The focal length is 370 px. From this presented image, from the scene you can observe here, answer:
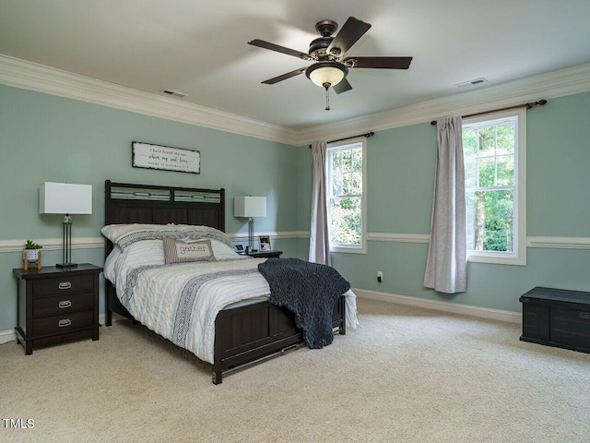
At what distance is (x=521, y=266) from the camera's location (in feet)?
13.3

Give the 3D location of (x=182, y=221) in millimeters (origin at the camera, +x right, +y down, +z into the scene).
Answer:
(-1435, -6, 4664)

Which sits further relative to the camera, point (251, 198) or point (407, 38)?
point (251, 198)

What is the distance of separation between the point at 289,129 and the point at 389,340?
3893 millimetres

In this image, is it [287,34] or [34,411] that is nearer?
[34,411]

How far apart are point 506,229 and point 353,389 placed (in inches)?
114

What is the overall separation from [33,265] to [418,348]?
145 inches

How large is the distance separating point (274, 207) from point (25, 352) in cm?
374

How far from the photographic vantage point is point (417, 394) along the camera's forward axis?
2.41 m

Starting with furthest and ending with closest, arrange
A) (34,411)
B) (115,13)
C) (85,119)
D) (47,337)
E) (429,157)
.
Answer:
(429,157), (85,119), (47,337), (115,13), (34,411)

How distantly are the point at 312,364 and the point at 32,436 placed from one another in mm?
1807

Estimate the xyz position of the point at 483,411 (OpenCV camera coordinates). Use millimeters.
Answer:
(1128, 1133, 2195)

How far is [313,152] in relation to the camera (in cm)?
603

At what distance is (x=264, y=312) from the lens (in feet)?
9.51

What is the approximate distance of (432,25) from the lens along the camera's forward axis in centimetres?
288

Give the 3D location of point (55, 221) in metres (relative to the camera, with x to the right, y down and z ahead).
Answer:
(-2.45, 0.00, 3.76)

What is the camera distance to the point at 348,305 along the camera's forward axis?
3.66 m

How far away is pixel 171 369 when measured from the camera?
111 inches

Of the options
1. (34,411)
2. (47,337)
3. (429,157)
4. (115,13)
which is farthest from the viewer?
(429,157)

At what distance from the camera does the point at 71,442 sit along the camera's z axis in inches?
74.4

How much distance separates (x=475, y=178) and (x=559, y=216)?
0.98 metres

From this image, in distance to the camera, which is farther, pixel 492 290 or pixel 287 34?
pixel 492 290

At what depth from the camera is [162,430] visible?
2.00 metres
